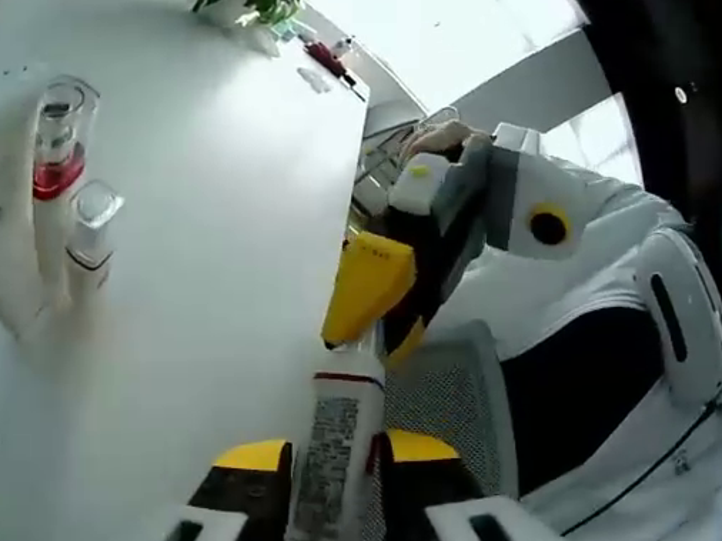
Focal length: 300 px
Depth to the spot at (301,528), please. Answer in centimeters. about 7.7 cm
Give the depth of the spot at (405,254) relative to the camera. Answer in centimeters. about 11.7 cm
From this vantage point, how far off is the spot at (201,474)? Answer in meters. about 0.173 m
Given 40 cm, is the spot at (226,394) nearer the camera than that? yes
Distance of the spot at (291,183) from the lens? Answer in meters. about 0.460 m
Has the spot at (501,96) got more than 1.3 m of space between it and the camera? yes
